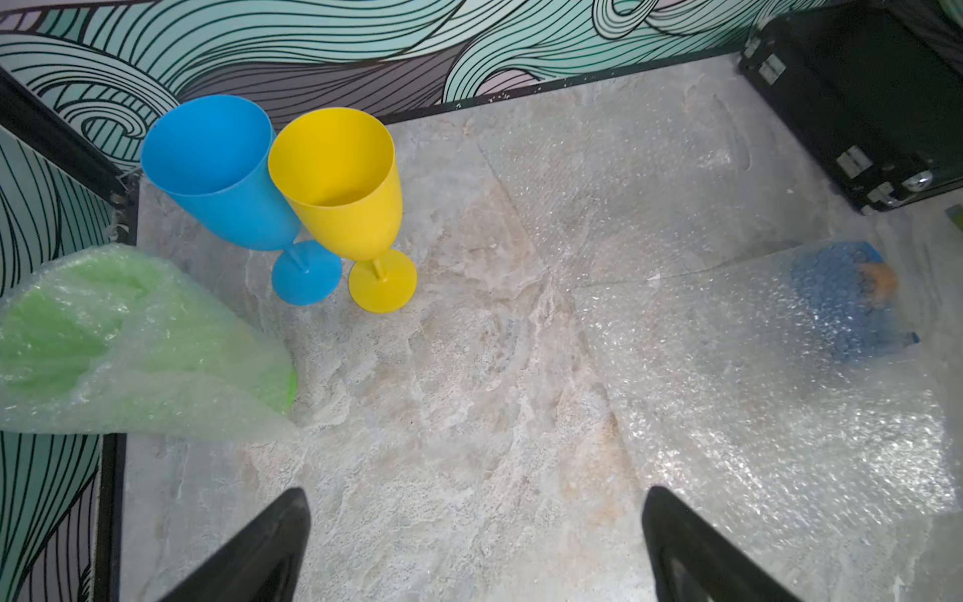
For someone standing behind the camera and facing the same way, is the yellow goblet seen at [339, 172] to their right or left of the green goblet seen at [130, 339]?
Right
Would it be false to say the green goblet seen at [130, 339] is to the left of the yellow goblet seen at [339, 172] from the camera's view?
No
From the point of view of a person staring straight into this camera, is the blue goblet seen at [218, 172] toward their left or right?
Right
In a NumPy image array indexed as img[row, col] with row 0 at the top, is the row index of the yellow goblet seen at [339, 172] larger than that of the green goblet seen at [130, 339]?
No
